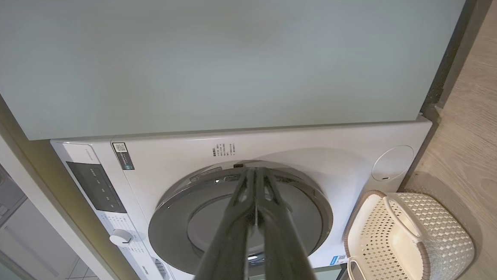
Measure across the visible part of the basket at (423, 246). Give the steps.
Actual size ≈ 31.4 cm
Endpoints: (344, 246), (473, 246)
Apparent size = 473 - 344 = 129 px
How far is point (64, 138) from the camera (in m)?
0.374
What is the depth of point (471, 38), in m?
0.381
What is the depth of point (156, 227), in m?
0.468
